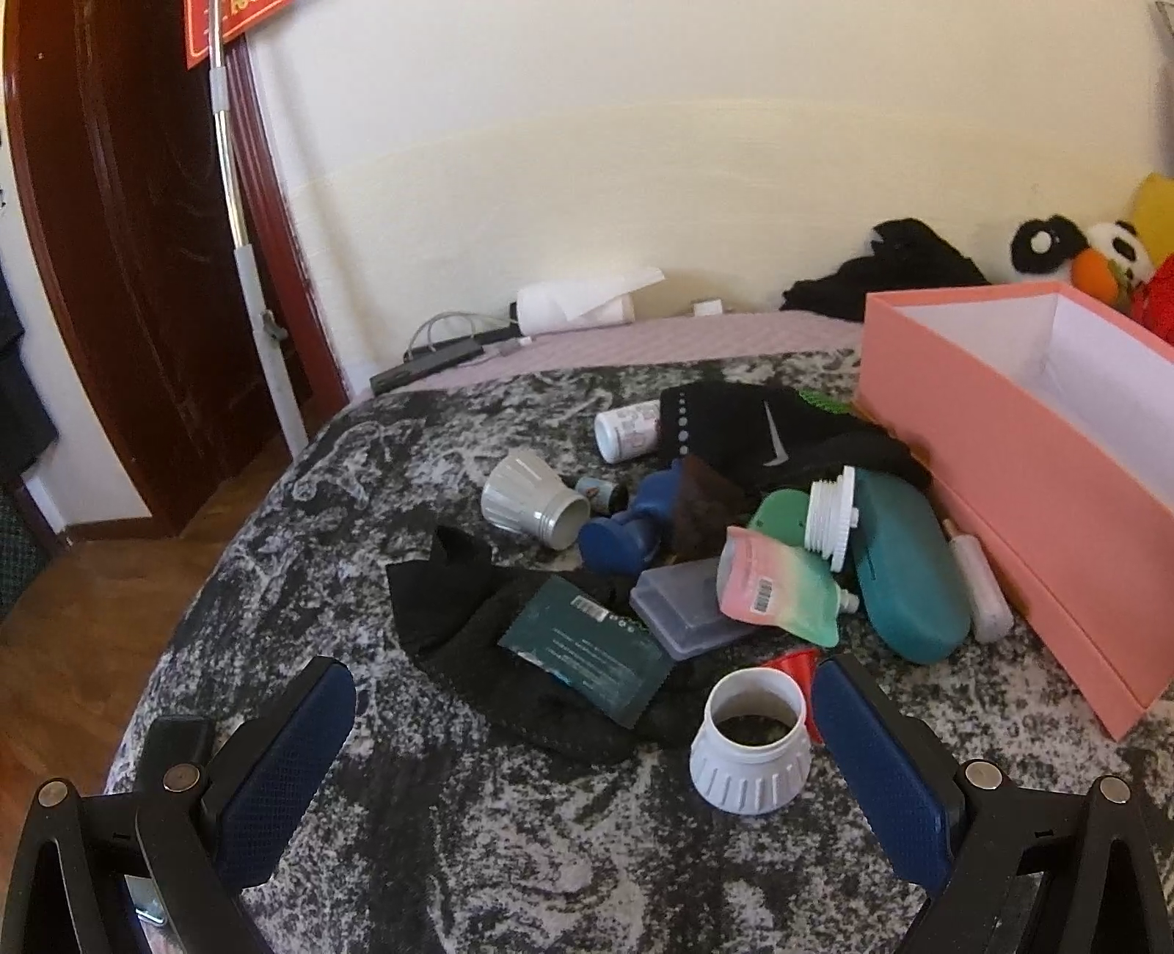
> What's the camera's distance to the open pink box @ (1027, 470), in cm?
It's roughly 22.7 centimeters from the lens.
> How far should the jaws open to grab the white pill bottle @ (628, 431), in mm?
Close to 54 millimeters.
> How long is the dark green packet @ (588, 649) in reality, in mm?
That's around 86 millimeters.
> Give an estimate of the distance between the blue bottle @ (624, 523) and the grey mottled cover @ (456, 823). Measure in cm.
My estimate is 20.8 centimeters.
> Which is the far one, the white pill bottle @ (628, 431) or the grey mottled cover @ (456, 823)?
The white pill bottle is the more distant one.
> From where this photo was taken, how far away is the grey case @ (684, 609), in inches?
It's about 10.8 inches away.
